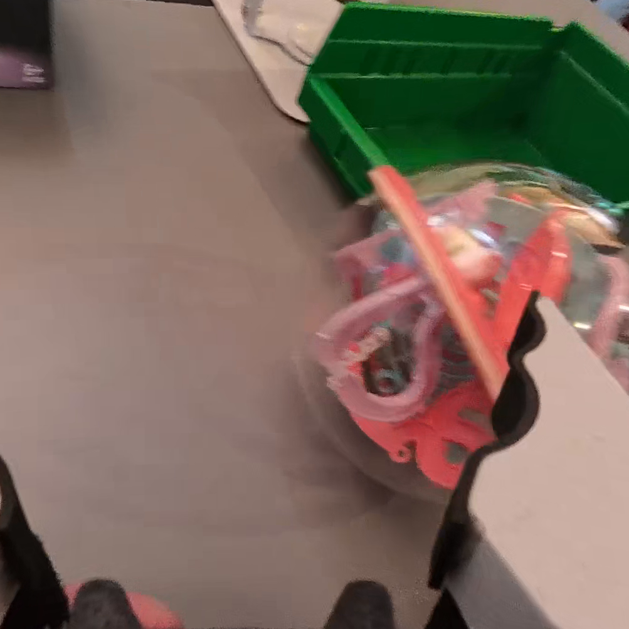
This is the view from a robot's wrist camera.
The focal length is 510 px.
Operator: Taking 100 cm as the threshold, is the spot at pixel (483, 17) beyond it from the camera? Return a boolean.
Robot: False
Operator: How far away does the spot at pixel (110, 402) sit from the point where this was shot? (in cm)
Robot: 24.4 cm
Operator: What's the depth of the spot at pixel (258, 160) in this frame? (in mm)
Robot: 399 mm
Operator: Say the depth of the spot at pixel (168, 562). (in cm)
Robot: 21.7 cm
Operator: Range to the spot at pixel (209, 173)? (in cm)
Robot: 36.9 cm
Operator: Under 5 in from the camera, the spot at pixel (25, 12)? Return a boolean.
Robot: False
